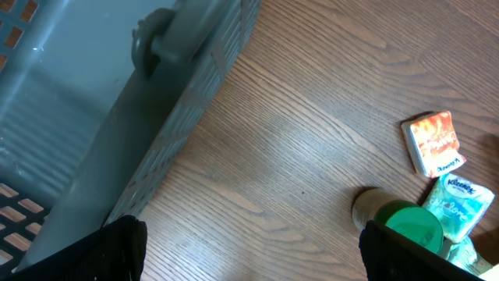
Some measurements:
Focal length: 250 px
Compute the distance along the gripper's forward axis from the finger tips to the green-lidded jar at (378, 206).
Roughly 16cm.

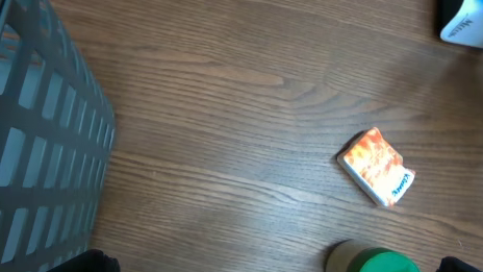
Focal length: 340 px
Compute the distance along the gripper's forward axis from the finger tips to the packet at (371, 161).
Roughly 25cm.

